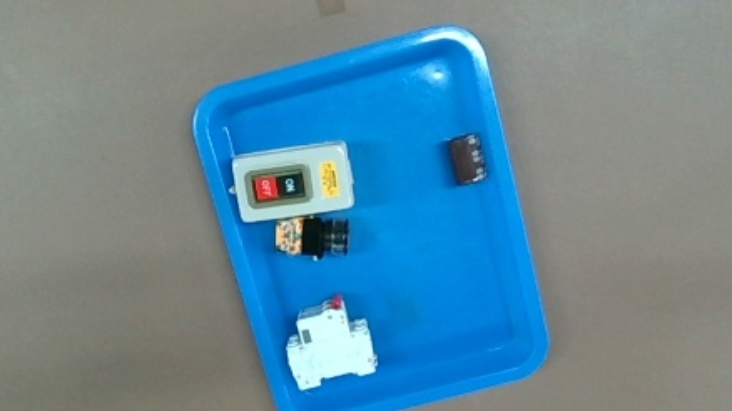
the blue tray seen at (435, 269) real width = 26 cm
